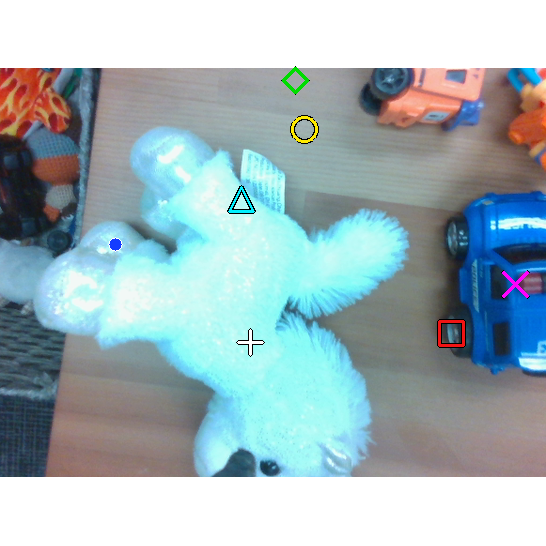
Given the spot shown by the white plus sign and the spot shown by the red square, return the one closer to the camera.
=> The spot shown by the white plus sign is in front.
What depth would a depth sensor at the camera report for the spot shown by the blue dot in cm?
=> Somewhere near 30.4cm.
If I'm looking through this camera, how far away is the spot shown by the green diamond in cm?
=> The depth is 34.0cm.
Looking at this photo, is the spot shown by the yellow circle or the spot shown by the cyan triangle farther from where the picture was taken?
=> It's the spot shown by the yellow circle.
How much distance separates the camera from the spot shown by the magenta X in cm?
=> Depth: 28.9cm.
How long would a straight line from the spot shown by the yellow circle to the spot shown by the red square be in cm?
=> They're about 14.8cm apart.
